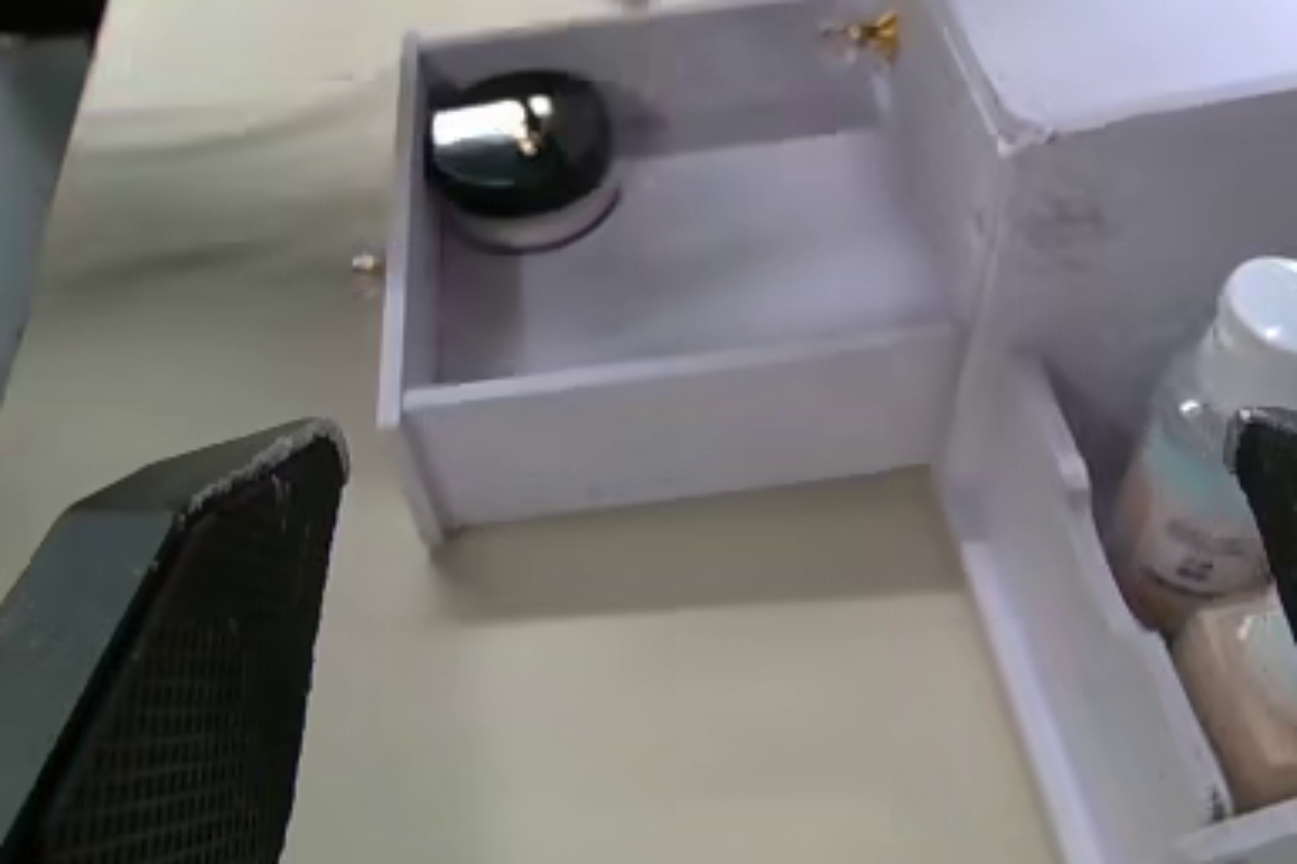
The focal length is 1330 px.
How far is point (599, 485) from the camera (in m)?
0.324
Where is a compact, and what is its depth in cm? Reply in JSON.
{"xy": [522, 146], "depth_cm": 37.1}
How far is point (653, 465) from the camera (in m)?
0.318
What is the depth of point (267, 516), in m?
0.086
